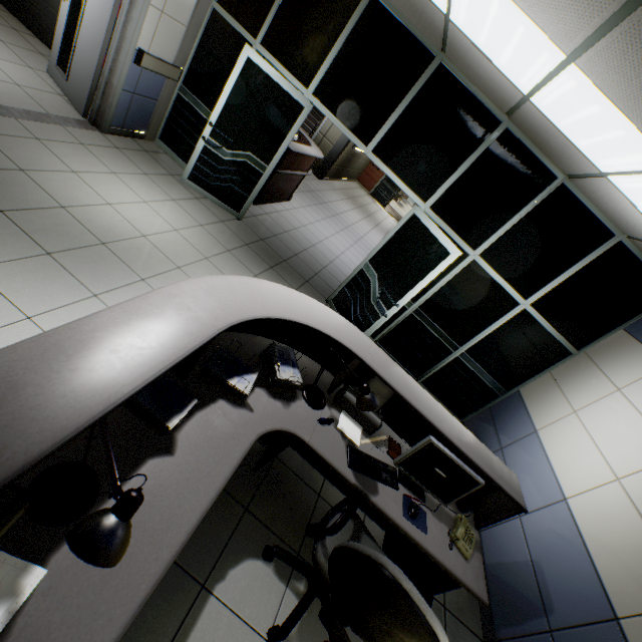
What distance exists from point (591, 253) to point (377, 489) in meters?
4.01

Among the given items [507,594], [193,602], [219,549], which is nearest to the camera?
[193,602]

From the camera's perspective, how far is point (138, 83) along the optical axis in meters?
4.22

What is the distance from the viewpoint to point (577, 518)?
2986 millimetres

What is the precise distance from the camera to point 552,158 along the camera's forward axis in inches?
143

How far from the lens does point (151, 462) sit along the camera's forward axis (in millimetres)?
1376

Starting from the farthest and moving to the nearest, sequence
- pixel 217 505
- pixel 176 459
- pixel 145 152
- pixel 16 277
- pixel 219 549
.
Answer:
pixel 145 152 → pixel 16 277 → pixel 217 505 → pixel 219 549 → pixel 176 459

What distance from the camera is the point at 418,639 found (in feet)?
4.08

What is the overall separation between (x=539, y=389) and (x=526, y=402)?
26 cm

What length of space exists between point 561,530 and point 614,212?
329cm

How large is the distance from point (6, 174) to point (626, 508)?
6158 millimetres

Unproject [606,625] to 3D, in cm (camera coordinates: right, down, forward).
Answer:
(207, 221, 233)

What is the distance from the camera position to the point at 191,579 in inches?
72.2

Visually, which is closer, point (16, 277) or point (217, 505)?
point (217, 505)

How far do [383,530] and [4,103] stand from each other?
19.2 feet

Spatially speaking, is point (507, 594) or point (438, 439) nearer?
point (438, 439)

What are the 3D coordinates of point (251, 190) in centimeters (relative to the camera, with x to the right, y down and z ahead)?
(-107, -201, 494)

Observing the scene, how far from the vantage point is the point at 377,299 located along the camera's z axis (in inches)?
176

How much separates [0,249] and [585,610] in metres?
5.22

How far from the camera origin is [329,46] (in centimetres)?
399

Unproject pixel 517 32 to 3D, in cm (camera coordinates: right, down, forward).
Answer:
(135, -199, 221)

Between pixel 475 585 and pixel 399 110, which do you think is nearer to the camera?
pixel 475 585

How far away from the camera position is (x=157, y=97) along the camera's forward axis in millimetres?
4605
